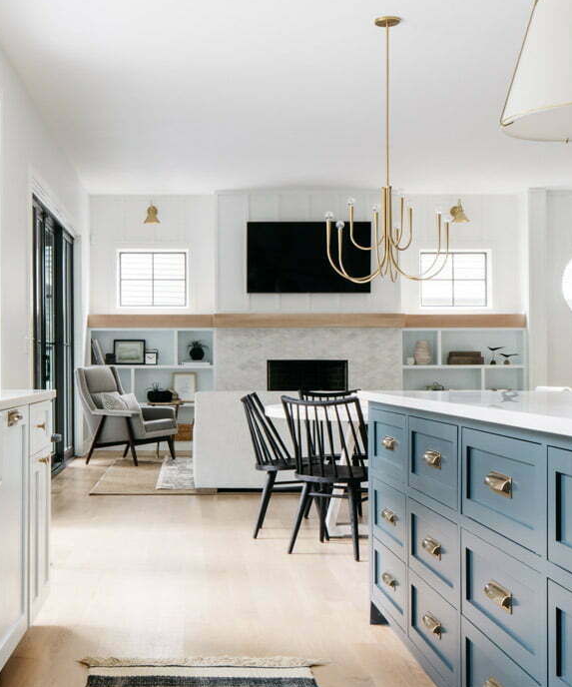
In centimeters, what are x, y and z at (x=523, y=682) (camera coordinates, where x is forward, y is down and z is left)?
(196, 68, -48)

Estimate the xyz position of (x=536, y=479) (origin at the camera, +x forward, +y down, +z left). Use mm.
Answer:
(1902, 267, -491)

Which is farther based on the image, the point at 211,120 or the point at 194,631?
the point at 211,120

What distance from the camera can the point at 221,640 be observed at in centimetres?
329

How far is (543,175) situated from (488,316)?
168 cm

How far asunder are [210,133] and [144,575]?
153 inches

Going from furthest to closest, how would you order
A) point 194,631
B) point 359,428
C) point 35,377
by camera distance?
point 35,377 → point 359,428 → point 194,631

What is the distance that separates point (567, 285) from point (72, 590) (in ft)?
24.5

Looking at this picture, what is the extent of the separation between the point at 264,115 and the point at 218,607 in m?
3.88

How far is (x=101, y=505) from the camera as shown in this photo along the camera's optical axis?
6.13 m

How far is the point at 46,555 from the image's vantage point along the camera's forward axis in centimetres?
336

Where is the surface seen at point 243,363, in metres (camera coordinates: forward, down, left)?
(9.61, 0.21, 0.45)

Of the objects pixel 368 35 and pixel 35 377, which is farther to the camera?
pixel 35 377

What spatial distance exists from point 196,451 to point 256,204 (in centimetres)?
387

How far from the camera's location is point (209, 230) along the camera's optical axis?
10150 mm

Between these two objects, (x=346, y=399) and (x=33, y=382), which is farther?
(x=33, y=382)

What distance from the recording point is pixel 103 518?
5652 millimetres

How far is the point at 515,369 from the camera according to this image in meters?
10.3

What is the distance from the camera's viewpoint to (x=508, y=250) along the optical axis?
10328 mm

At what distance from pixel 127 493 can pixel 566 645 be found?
17.0 feet

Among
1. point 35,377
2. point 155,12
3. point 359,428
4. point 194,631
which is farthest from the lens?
point 35,377

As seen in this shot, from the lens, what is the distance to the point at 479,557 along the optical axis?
7.42 ft

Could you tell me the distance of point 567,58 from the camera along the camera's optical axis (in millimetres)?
2077
